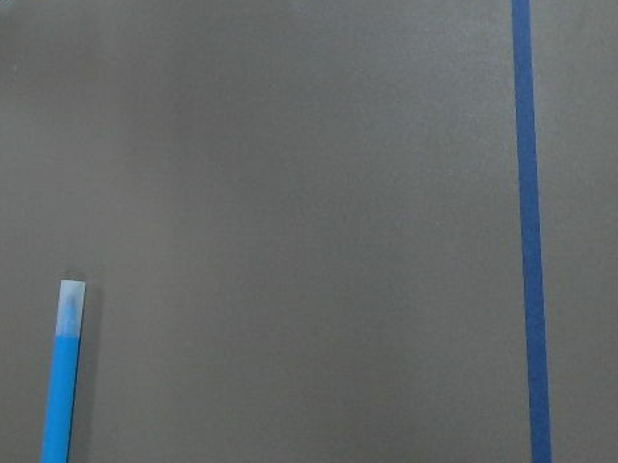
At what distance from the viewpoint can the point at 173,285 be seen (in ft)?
1.248

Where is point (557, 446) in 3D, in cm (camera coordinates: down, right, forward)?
(11.5, 13.3, 33.6)

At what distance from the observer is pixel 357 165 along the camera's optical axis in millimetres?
376

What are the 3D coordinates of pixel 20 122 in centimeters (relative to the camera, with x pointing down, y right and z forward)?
(-7.6, -20.1, 41.4)

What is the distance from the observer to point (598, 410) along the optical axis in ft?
1.104

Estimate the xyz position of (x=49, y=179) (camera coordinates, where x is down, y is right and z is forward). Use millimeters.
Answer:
(-35, -176, 404)

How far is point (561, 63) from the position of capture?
36.9cm

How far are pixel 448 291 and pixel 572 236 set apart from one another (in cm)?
7.4

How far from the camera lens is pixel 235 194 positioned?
384mm

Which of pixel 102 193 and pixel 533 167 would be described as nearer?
pixel 533 167

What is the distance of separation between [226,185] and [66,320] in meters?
0.131

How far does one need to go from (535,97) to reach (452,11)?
0.073 metres

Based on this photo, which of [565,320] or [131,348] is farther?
[131,348]

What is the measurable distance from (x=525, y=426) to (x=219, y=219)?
212 mm

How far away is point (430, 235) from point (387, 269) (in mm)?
32

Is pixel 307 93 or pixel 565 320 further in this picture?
pixel 307 93

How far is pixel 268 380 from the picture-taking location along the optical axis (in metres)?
0.363

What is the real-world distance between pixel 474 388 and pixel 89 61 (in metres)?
0.324

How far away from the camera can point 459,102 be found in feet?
1.226

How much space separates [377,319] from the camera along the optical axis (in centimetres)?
36.0

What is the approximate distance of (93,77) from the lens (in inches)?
16.20
